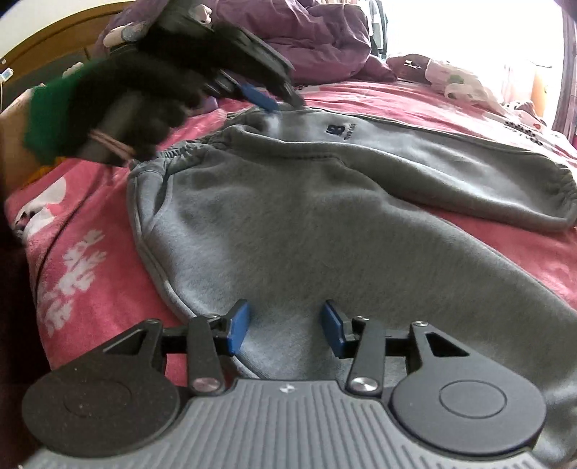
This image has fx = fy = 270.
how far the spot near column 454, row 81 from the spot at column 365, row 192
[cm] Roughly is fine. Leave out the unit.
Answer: 65
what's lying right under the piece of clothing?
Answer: a pinkish-red patterned bed cover
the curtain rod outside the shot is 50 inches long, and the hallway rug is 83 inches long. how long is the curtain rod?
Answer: 50 inches
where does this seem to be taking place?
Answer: it looks like a bedroom, with the clothing spread out on a bed.
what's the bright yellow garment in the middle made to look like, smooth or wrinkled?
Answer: the garment is grey, not yellow, and it looks a bit wrinkled.
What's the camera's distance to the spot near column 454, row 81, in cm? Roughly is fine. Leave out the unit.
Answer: 51
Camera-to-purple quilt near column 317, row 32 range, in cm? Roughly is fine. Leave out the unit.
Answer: 57
